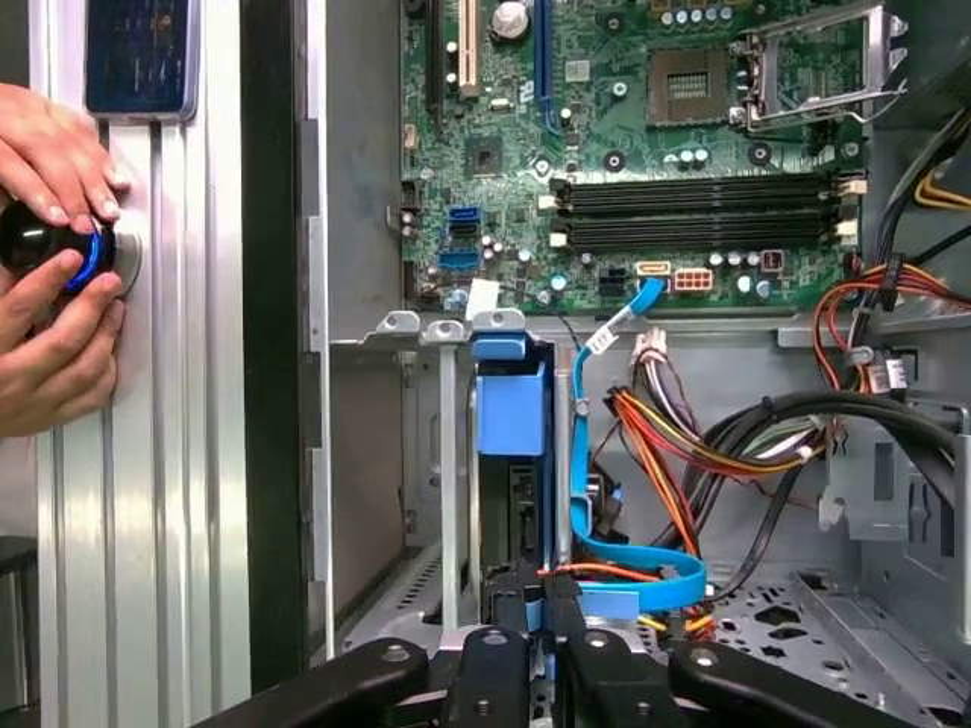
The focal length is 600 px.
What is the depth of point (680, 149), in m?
0.320
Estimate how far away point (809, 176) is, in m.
0.303
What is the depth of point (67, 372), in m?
0.371
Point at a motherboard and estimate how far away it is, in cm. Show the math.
Position in the image: (584, 158)
Endpoints: (402, 156), (864, 156)
Apparent size = 864 − 402 = 462 px
Actual size ≈ 24.5 cm
Distance from the camera = focal length × actual size ÷ apparent size = 600 × 24.5 ÷ 462 = 31.8 cm
